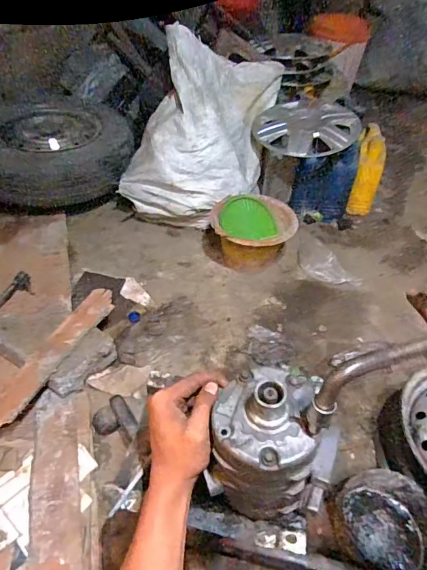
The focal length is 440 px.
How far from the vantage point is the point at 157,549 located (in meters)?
0.390

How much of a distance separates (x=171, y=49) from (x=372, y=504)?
4.316 ft

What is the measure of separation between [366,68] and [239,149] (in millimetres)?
1209

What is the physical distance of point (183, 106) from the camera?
4.243ft

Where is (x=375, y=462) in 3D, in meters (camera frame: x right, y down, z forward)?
(0.355, 0.388, 0.959)

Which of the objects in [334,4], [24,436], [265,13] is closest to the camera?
[24,436]

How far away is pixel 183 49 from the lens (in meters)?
1.319

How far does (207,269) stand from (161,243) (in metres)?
0.189

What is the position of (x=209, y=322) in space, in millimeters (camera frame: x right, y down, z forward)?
(-10, 98, 1159)

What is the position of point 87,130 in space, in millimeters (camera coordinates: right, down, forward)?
(-430, -527, 1493)

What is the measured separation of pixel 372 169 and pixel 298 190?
257 mm

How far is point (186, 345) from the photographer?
1096 mm

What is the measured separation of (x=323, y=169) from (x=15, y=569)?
130.1cm

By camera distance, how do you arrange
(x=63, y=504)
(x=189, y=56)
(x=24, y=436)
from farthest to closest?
1. (x=189, y=56)
2. (x=24, y=436)
3. (x=63, y=504)

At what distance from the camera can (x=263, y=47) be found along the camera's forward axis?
148.8 cm

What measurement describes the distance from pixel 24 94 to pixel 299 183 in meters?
0.958

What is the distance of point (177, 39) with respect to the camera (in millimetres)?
1324

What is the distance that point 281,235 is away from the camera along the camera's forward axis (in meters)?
1.257

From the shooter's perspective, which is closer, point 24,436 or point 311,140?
point 24,436

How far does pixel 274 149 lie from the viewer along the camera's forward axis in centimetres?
140.7

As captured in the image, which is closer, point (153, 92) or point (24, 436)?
point (24, 436)

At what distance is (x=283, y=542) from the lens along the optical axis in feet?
1.497

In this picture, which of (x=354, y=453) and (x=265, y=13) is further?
(x=265, y=13)
